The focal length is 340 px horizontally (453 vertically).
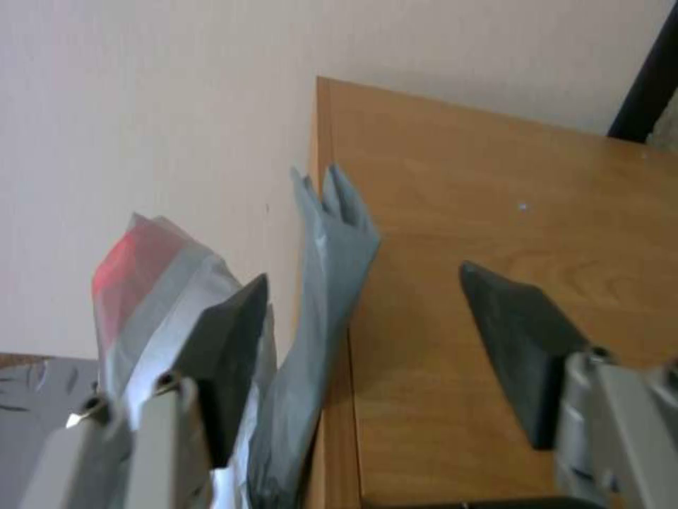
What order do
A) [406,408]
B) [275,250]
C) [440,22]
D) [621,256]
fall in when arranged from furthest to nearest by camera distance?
[275,250] > [440,22] > [621,256] > [406,408]

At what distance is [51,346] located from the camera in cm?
55.8

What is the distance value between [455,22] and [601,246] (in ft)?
0.813

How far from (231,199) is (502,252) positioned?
357 mm

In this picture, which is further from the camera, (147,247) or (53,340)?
(53,340)

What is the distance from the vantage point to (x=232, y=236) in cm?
49.2

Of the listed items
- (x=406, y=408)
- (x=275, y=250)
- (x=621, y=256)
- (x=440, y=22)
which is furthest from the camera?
(x=275, y=250)

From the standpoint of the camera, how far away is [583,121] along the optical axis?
18.19 inches

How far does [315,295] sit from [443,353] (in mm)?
74

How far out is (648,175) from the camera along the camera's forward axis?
0.350m

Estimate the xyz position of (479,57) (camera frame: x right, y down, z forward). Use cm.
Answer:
(16.7, -17.8, 41.2)

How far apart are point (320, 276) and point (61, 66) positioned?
1.404 ft

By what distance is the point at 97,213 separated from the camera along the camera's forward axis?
1.505ft

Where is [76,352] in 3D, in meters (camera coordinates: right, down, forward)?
(-0.438, 0.121, 0.572)

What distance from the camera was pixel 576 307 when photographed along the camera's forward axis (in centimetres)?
19.0

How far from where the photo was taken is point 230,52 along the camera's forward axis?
38.5 centimetres

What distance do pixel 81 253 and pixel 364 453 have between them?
521 millimetres

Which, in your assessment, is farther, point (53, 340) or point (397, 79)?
point (53, 340)

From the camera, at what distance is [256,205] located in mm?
474

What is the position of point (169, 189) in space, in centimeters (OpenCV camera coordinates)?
(-22.3, -6.5, 45.2)

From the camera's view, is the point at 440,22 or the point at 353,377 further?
the point at 440,22

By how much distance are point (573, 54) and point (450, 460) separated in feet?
1.490

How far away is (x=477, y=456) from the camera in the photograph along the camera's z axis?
0.132m
